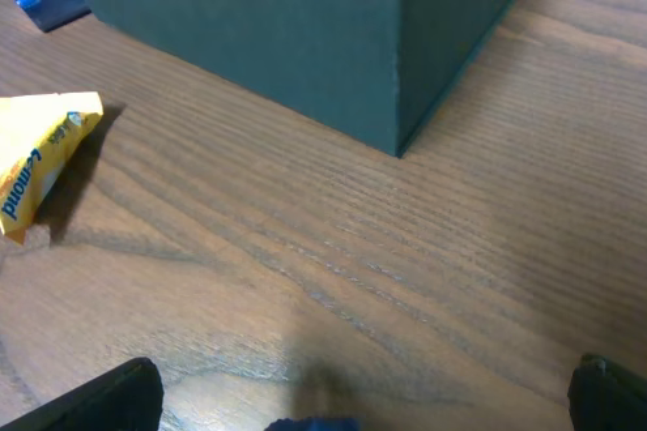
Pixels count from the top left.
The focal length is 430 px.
For the arm to point straight at the box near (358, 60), its up/down shift in the gripper's own frame is six centimetres up.
Measured from the camera, the yellow packet is eighteen centimetres away.
Measured along the approach axis, the fingertips are short of the box by ten centimetres.
Relative to my fingers, the yellow packet is on my left.
